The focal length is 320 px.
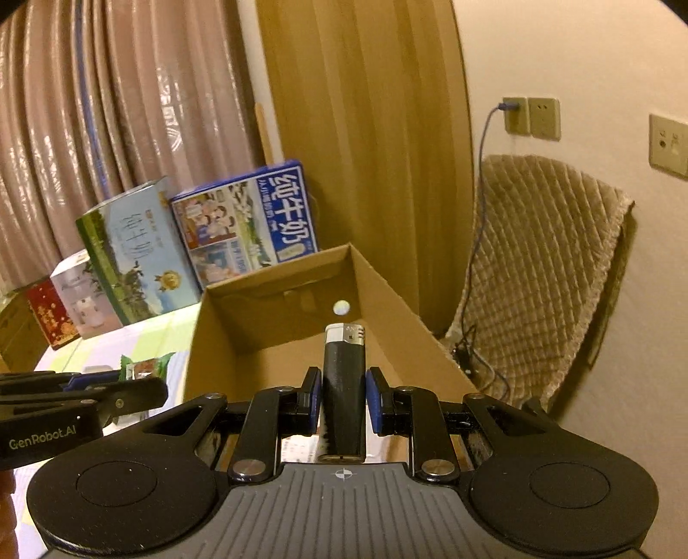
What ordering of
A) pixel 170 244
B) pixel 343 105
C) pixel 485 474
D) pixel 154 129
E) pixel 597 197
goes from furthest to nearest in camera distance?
pixel 154 129, pixel 343 105, pixel 170 244, pixel 597 197, pixel 485 474

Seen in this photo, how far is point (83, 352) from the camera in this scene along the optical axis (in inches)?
21.41

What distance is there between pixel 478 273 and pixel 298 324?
1.728 feet

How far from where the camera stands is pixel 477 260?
2.535 feet

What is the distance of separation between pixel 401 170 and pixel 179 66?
118.4 cm

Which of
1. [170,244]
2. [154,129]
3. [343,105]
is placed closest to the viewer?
[170,244]

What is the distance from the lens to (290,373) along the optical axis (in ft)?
1.403

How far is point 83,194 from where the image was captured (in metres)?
1.132

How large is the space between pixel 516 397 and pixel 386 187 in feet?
1.992

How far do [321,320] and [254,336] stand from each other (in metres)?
0.103

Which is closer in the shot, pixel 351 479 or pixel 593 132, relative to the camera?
pixel 351 479

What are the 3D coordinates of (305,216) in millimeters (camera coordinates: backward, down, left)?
(-629, -163, 73)

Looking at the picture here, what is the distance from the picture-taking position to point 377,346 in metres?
0.443

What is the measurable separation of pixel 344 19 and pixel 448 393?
2.484ft

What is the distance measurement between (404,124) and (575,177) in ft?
1.373

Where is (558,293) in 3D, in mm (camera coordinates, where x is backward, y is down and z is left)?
(-523, -9, -420)

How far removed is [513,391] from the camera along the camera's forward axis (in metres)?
0.689

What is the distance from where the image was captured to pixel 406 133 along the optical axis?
0.699 meters

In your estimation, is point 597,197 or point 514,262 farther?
point 514,262

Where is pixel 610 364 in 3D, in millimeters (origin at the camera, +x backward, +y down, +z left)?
(-490, 140, -562)

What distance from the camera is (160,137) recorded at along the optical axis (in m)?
1.169

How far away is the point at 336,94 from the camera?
0.612 meters

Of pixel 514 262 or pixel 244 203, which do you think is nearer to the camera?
pixel 244 203
